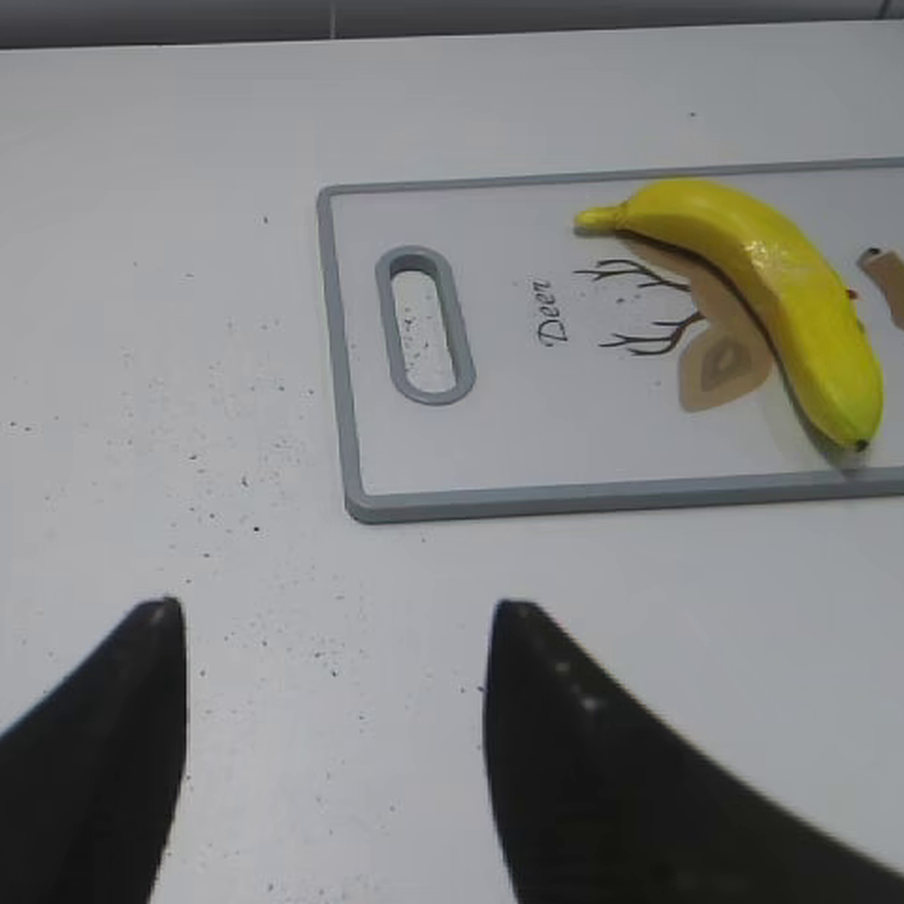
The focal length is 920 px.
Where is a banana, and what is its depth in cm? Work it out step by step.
Location: (739, 234)
Endpoints: (640, 189), (882, 390)
Apparent size = sqrt((882 - 640)^2 + (390 - 189)^2) = 315 px
Physical size ≈ 15.3 cm
Distance from the camera = focal length * physical size / apparent size = 920 * 15.3 / 315 = 44.7 cm
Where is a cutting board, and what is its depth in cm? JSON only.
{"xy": [564, 371], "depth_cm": 42.9}
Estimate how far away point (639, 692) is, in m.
0.09
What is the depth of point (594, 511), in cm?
38.9
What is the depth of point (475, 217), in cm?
50.0
